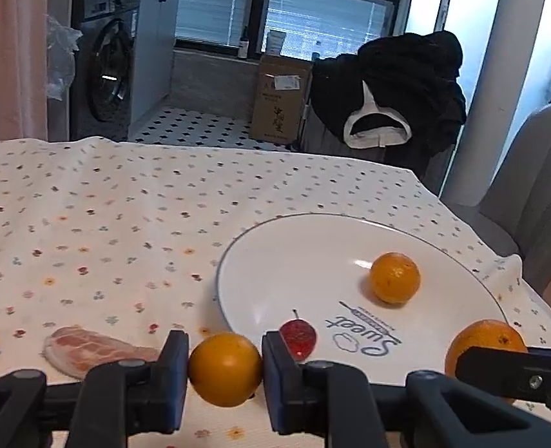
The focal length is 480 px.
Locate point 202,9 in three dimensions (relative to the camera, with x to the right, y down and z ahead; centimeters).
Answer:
(-41.6, -128.3, 264.2)

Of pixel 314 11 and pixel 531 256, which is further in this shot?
pixel 314 11

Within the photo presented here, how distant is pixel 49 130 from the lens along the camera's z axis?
1.484 m

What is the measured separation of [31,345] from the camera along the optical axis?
10.07 inches

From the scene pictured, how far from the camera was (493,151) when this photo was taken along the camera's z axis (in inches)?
49.31

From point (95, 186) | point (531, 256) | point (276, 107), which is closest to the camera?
point (95, 186)

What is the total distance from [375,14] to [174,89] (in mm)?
1272

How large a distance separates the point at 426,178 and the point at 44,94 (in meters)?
1.129

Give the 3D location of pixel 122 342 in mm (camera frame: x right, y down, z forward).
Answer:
(-88, 69, 264)

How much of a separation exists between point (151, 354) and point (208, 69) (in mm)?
2640

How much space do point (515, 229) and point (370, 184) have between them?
81.8 centimetres

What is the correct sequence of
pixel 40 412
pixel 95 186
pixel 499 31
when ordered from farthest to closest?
1. pixel 499 31
2. pixel 95 186
3. pixel 40 412

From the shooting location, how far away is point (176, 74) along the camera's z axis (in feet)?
8.908

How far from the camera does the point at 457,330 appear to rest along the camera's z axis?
12.95 inches

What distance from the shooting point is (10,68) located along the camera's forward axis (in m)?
1.040

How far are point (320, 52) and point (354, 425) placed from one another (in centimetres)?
284.9

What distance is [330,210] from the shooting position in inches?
18.79

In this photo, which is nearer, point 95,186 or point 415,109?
point 95,186

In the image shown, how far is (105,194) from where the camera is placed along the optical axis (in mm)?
421

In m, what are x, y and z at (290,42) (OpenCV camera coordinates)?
(0.102, -1.069, 2.694)

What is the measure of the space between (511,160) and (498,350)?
118.9cm

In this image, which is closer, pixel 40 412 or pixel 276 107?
pixel 40 412

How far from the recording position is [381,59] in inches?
47.45
